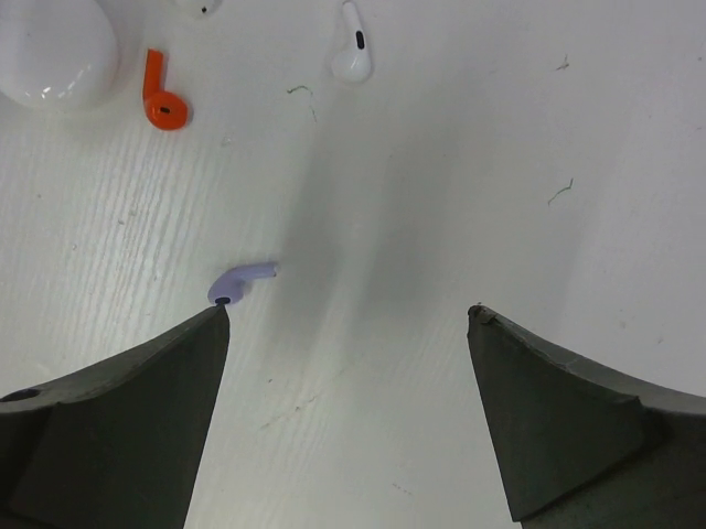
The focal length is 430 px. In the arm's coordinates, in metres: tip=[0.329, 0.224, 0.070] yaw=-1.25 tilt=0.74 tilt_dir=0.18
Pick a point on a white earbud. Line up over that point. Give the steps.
White earbud: pixel (351, 66)
Spot straight below the gripper: (333, 282)
Error right in the picture ~ 0.007 m
Error up in the picture ~ 0.094 m
Picture right, in the arm's axes = (cos(yaw), sin(yaw)) = (cos(-1.25), sin(-1.25)) = (0.315, -0.949)
Picture up, in the arm's axes = (-sin(yaw), cos(yaw)) = (0.949, 0.315)
Move = error right * picture right + error up * picture up = 0.007 * (0.315, -0.949) + 0.094 * (0.949, 0.315) = (0.091, 0.023) m
New position = tip + move = (0.329, 0.224) + (0.091, 0.023) = (0.420, 0.247) m
Length of the move = sqrt(0.091**2 + 0.023**2) = 0.094 m
Lined up to begin with (within 0.02 m)? 0.094 >= 0.02, so no
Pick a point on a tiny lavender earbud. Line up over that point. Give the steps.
Tiny lavender earbud: pixel (226, 291)
Spot straight below the gripper: (333, 282)
Error right in the picture ~ -0.049 m
Error up in the picture ~ -0.001 m
Picture right, in the arm's axes = (cos(yaw), sin(yaw)) = (cos(-1.25), sin(-1.25)) = (0.315, -0.949)
Picture up, in the arm's axes = (-sin(yaw), cos(yaw)) = (0.949, 0.315)
Move = error right * picture right + error up * picture up = -0.049 * (0.315, -0.949) + (-0.001) * (0.949, 0.315) = (-0.016, 0.046) m
New position = tip + move = (0.329, 0.224) + (-0.016, 0.046) = (0.313, 0.270) m
Length of the move = sqrt((-0.016)**2 + 0.046**2) = 0.049 m
Lined up to begin with (within 0.02 m)? 0.049 >= 0.02, so no
